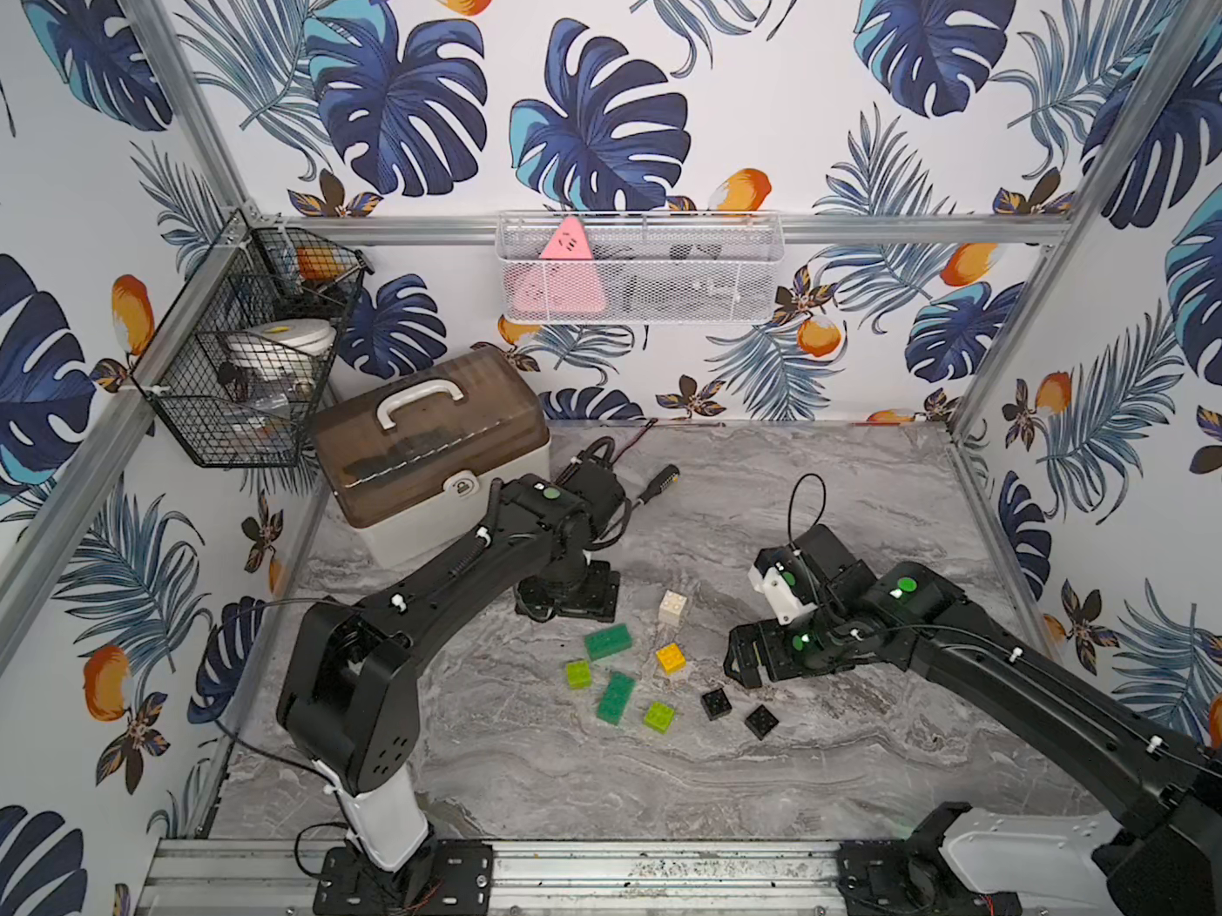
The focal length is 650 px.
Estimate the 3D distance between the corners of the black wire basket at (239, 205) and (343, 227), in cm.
13.7
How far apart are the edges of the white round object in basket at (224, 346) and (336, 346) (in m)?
0.130
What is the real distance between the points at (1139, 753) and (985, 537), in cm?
73.1
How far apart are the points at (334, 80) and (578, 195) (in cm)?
33.2
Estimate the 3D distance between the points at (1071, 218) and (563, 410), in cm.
85.5
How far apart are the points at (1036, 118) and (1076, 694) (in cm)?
76.9
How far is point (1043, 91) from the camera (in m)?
0.822
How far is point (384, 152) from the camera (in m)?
0.878
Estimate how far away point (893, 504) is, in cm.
112.1
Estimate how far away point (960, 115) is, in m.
0.845
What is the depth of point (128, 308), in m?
0.739
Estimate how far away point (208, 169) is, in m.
0.862
